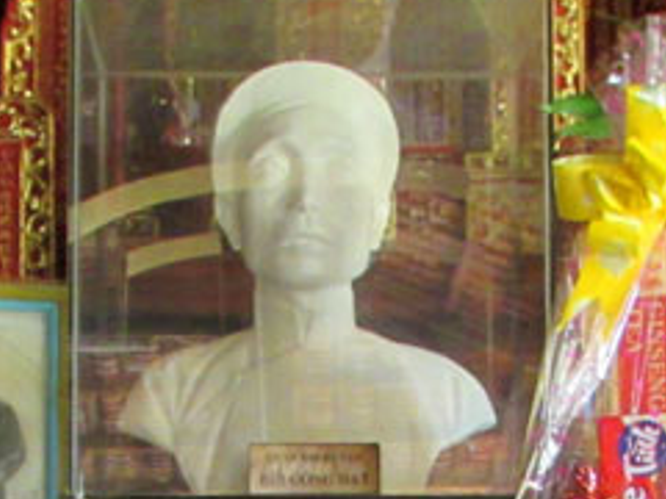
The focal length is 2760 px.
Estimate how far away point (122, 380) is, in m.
2.704
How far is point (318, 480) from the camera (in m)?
2.664
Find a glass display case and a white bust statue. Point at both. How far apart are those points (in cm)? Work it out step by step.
Glass display case: at (304, 212), depth ≈ 269.9 cm
White bust statue: at (306, 296), depth ≈ 271.3 cm
Gap across the image ≈ 8.1 cm
Depth gap = 271.3 - 269.9 = 1.4 cm
Straight-line distance = √(gap across the image² + depth gap²) = √(8.1² + 1.4²) = 8.2 cm
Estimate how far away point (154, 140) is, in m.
2.724
